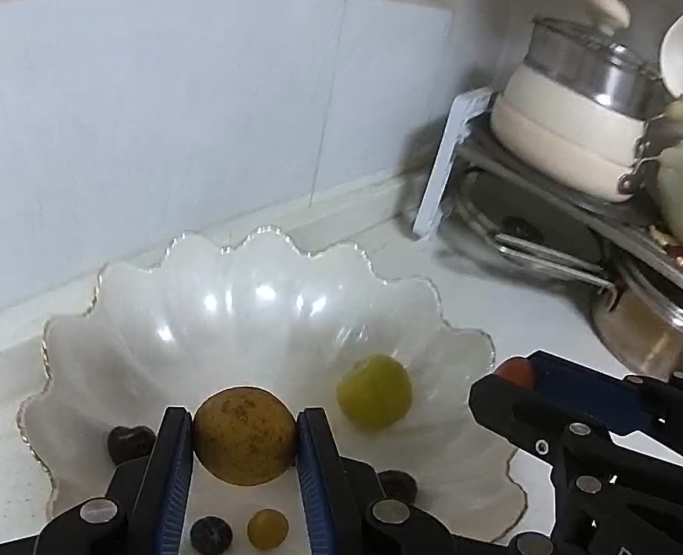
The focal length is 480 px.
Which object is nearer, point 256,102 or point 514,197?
point 256,102

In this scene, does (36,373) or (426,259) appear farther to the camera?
(426,259)

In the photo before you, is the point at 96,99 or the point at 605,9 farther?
the point at 605,9

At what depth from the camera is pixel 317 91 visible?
0.37 metres

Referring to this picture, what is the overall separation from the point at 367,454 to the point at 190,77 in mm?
264

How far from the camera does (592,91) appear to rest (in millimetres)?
373

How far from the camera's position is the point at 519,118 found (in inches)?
16.63

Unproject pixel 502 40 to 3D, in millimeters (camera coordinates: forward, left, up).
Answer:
(575, -232, 317)

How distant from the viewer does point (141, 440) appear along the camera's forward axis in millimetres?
239

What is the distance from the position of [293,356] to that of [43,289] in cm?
18.2

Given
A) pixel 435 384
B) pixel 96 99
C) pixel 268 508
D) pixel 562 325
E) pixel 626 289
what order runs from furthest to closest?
pixel 562 325
pixel 626 289
pixel 435 384
pixel 268 508
pixel 96 99

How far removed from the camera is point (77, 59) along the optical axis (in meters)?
0.21

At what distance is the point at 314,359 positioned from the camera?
1.141ft

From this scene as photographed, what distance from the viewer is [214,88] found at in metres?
0.29

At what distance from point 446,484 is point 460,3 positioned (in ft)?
1.54

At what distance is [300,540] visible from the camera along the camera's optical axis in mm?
240

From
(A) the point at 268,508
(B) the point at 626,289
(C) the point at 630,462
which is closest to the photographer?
(C) the point at 630,462

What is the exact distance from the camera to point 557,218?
1.874ft

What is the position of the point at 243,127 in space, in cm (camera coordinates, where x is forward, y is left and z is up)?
(33.1, 6.8, 10.8)

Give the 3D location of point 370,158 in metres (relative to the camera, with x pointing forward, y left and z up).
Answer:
(0.485, -0.032, 0.121)

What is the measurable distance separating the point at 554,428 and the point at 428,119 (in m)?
0.46

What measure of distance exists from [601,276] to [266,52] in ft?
1.29

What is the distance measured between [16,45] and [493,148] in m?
0.41
